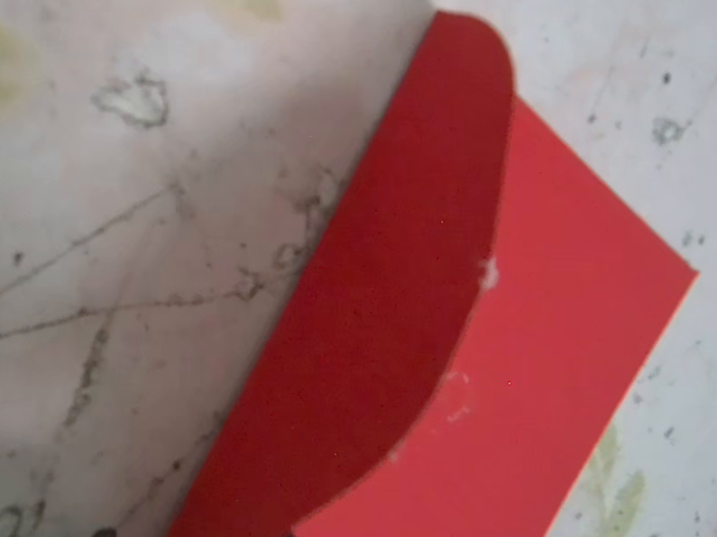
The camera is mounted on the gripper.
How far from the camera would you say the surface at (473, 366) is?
14.0 centimetres
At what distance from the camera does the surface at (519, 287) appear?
14.1 centimetres
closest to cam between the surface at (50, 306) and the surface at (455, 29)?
the surface at (50, 306)
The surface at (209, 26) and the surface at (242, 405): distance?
5.7 centimetres
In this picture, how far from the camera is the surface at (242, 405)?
10.2 centimetres
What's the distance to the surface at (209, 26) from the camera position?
8.1 centimetres
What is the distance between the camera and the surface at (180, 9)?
7.8 centimetres
